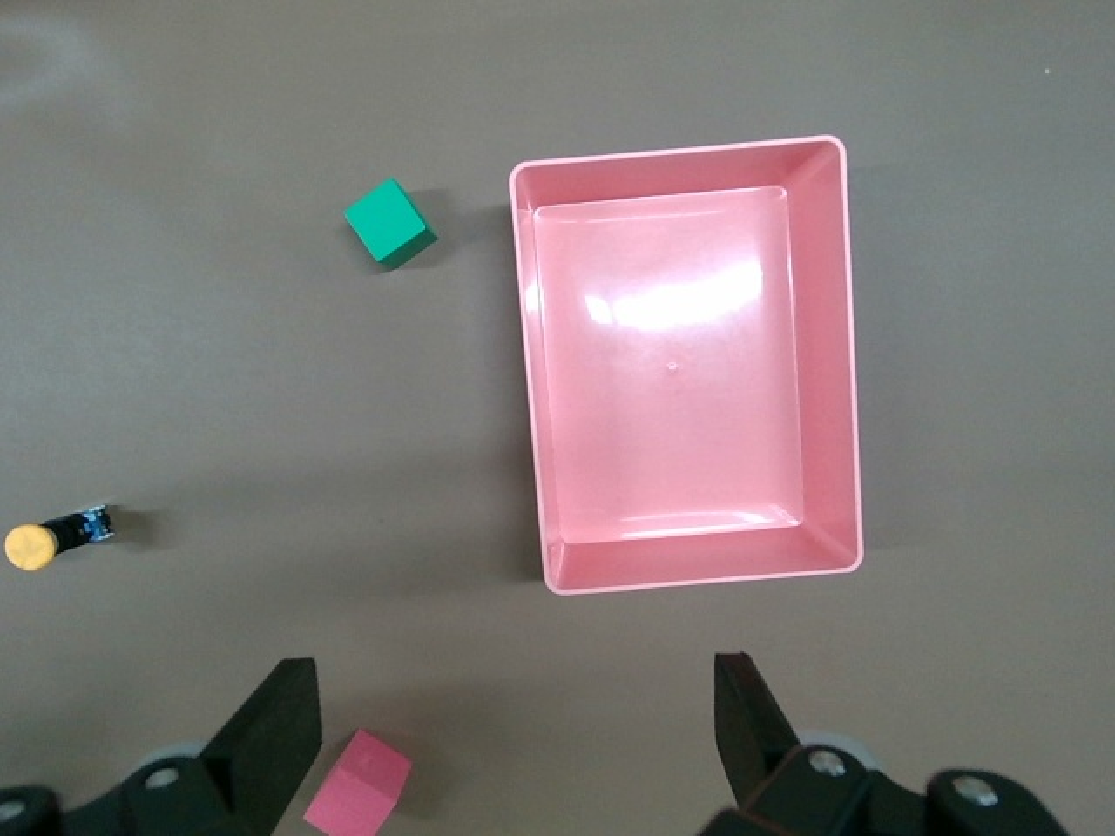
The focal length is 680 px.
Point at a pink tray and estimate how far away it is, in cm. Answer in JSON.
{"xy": [687, 274], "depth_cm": 57.6}
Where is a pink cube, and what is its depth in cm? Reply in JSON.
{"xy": [354, 802], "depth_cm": 57.1}
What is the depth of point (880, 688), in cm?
61.4
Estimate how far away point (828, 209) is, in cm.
50.0
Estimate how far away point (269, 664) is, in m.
0.62
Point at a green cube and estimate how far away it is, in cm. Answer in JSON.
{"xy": [385, 216], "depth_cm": 53.3}
